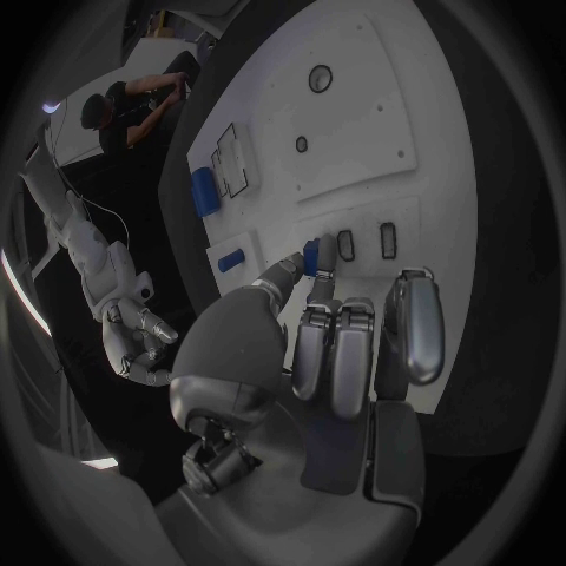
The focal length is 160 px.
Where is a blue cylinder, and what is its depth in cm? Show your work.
Location: (205, 195)
Edge pixels: (198, 168), (210, 214)
Apparent size = sqrt((210 - 198)^2 + (214 - 168)^2) = 48 px
Actual size: about 6.3 cm
Depth = focal length * actual size / apparent size = 160 * 6.3 / 48 = 21.0 cm
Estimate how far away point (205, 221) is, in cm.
29.1
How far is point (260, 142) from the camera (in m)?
0.16
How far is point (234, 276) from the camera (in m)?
0.27
